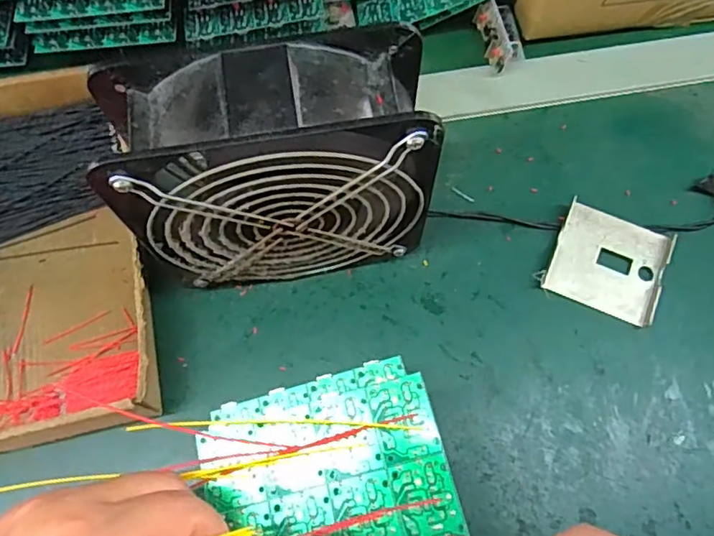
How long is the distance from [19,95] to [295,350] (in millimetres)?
255

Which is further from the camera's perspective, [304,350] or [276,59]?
[304,350]

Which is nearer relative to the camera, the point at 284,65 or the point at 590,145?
the point at 284,65

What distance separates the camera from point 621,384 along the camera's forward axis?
342 millimetres

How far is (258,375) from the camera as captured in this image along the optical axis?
34.6 centimetres

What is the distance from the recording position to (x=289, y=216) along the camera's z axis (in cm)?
28.6

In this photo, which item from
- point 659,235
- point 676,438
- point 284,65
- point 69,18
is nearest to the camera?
point 284,65

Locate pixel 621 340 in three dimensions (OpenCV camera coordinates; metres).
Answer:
(0.163, 0.045, 0.352)

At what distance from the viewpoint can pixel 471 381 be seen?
1.126 ft

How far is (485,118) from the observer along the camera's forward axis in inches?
16.11

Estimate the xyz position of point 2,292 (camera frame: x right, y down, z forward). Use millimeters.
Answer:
(-227, 16, 366)

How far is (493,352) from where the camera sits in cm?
34.8

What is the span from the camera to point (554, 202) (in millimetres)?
387

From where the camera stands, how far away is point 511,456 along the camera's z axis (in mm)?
327

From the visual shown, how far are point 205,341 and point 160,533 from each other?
0.167 metres

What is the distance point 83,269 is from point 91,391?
8.2cm

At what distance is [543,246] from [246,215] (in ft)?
0.654

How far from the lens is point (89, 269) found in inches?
14.50

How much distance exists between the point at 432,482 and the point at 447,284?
0.149 m

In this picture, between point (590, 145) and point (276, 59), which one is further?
point (590, 145)

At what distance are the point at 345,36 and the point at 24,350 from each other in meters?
0.270

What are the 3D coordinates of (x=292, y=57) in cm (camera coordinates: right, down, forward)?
(-2.8, -9.0, 24.6)

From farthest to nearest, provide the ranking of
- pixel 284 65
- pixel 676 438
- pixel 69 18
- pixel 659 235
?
pixel 69 18 > pixel 659 235 > pixel 676 438 > pixel 284 65
